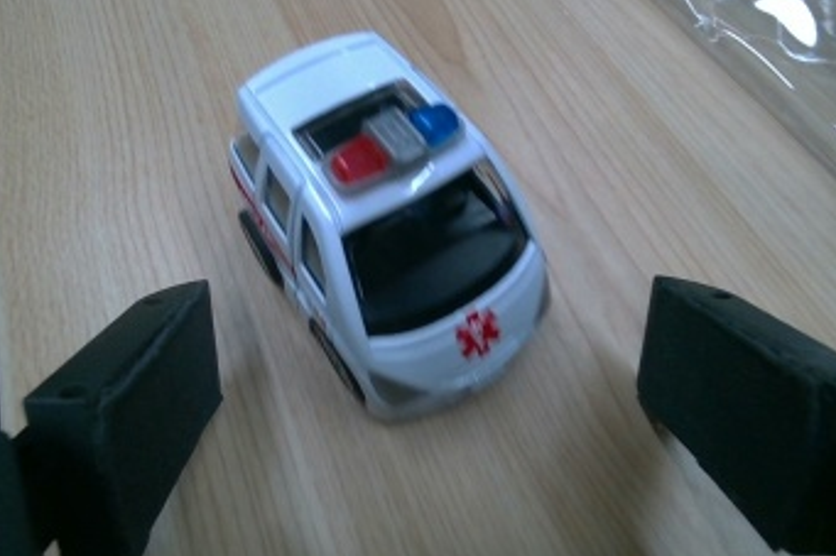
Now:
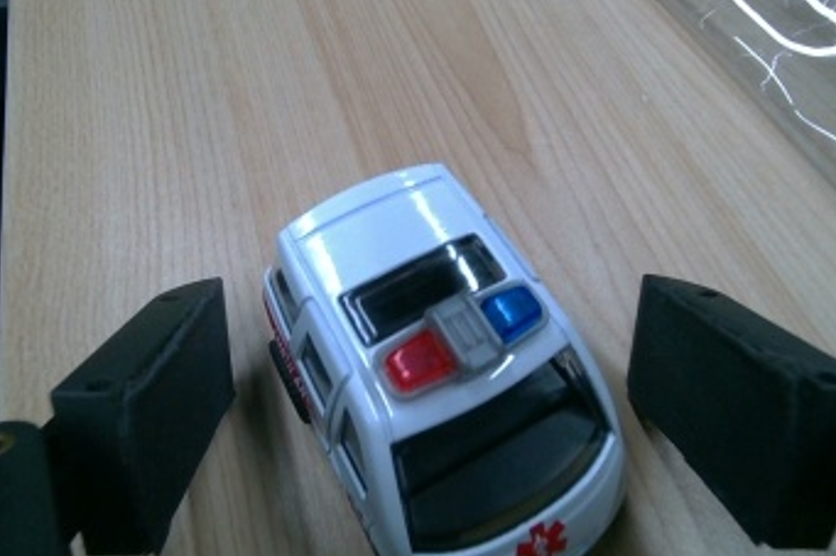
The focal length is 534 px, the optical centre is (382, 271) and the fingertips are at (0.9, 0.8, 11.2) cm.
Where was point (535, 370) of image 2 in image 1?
[458, 175]
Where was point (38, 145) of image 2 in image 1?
[10, 81]
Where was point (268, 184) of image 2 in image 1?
[230, 101]
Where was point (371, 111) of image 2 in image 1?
[320, 35]
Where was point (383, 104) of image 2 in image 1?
[331, 29]
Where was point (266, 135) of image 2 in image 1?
[225, 62]
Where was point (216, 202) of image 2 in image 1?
[184, 119]
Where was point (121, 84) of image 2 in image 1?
[85, 26]
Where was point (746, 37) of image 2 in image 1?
out of view
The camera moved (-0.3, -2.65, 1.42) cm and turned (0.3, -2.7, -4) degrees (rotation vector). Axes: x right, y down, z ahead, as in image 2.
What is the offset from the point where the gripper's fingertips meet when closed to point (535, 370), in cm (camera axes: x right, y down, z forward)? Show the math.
Same point in image 1: (458, 175)
Lens distortion: small
Without the rotation = (458, 175) rotated by (-0.3, 2.7, 4) degrees = (490, 184)
Parallax in y = 184 - 370 = -186 px
Pixels from centre = 184 - 271 = -87 px
Depth = (focal length × move down - pixels from centre × move ahead) / parallax = (534 × (-2.65) - (-87) × 1.42) / (-186) = (-1415.1 - (-123.54)) / (-186) = -1291.56 / (-186) = 6.9 cm
Right of the camera = (x - centre x) × depth / focal length = (535 - 382) × 6.9 / 534 = 2.0 cm
Down from the camera = (y - centre y) × depth / focal length = (370 - 271) × 6.9 / 534 = 1.3 cm
Offset = (right, down, depth) - fingertips = (2.0, 1.3, 6.9) - (0.9, 0.8, 11.2) = (1.1, 0.5, -4.3) cm
Between the fingers? maybe
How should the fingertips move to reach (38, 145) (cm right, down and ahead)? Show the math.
Same point in image 1: (10, 81)
Lens distortion: small
Without the rotation = (10, 81) rotated by (-0.3, 2.7, 4) degrees = (60, 66)
Parallax in y = 66 - 145 = -79 px
Pixels from centre = 66 - 271 = -205 px
Depth = (focal length × move down - pixels from centre × move ahead) / parallax = (534 × (-2.65) - (-205) × 1.42) / (-79) = (-1415.1 - (-291.1)) / (-79) = -1124 / (-79) = 14.2 cm
Right of the camera = (x - centre x) × depth / focal length = (38 - 382) × 14.2 / 534 = -9.1 cm
Down from the camera = (y - centre y) × depth / focal length = (145 - 271) × 14.2 / 534 = -3.4 cm
Offset = (right, down, depth) - fingertips = (-9.1, -3.4, 14.2) - (0.9, 0.8, 11.2) = (-10.0, -4.2, 3.0) cm
Between the fingers? no
